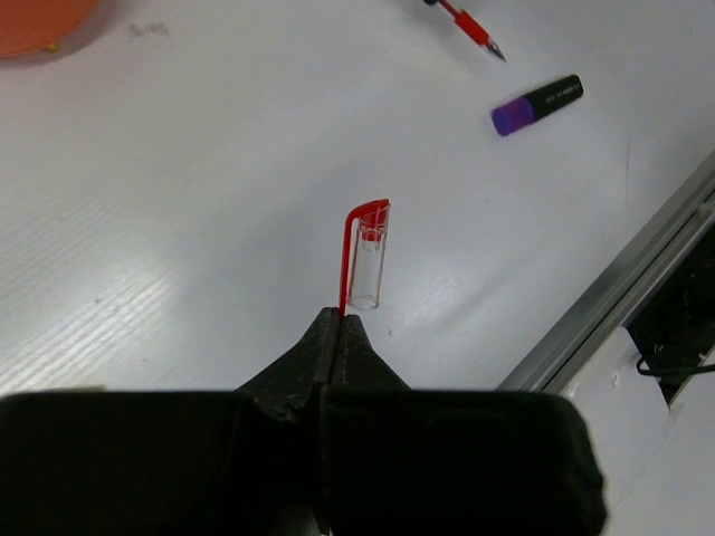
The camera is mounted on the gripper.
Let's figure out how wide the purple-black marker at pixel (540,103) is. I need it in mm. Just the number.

24

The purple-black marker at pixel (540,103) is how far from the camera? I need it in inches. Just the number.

15.2

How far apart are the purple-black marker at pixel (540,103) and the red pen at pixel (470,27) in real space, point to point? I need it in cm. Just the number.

9.0

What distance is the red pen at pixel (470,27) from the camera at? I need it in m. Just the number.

0.366

